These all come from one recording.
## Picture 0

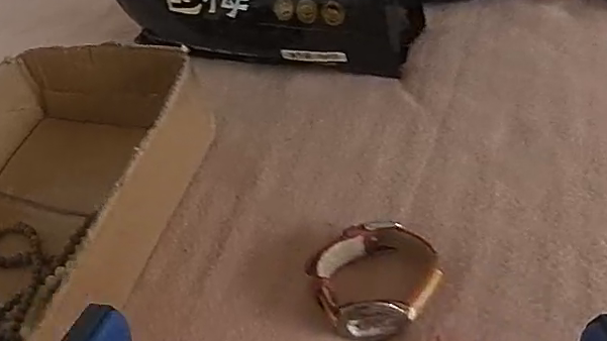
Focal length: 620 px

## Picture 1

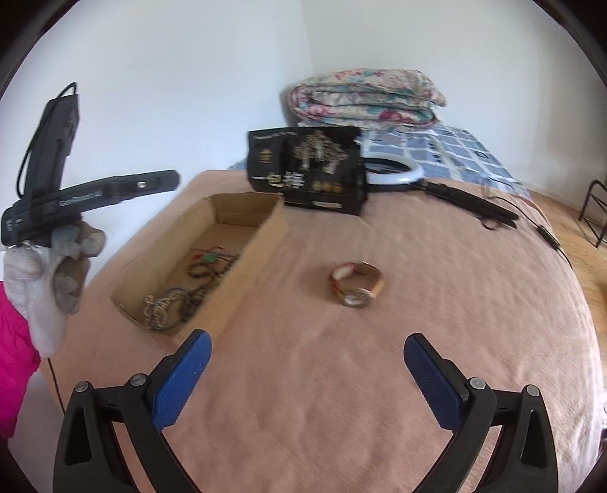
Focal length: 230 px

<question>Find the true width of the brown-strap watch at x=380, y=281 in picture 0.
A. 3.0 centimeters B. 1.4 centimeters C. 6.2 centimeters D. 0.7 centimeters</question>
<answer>C.</answer>
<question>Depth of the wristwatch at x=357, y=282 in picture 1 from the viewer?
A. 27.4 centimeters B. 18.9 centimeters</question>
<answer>A.</answer>
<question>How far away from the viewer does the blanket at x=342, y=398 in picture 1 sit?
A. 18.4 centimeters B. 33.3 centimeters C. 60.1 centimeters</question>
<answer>A.</answer>
